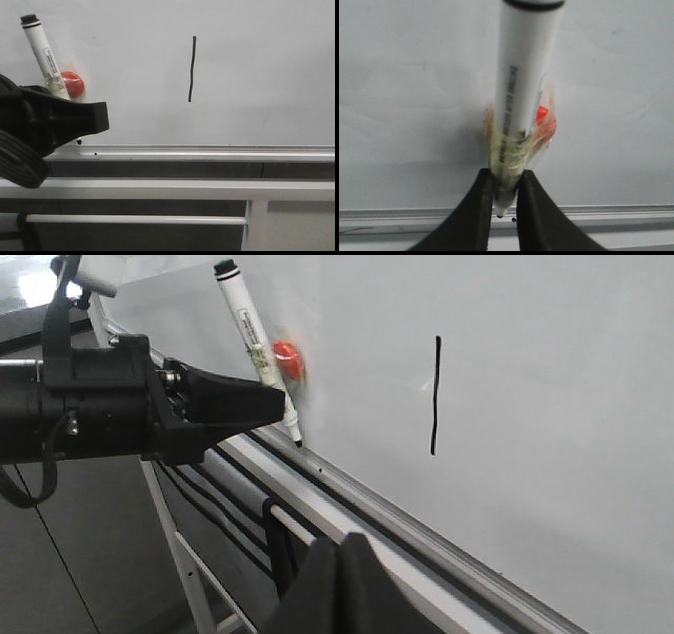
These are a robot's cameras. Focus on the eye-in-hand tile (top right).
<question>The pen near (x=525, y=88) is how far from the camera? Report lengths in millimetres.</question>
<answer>94 mm</answer>
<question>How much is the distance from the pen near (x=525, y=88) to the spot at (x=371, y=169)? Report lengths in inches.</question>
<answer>3.8 in</answer>
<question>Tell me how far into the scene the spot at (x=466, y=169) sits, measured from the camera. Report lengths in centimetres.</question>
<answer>15.2 cm</answer>
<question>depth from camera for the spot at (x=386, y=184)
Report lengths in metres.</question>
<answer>0.144 m</answer>
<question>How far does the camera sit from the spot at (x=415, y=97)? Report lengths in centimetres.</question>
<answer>12.3 cm</answer>
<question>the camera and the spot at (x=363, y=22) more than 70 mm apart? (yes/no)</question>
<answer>yes</answer>
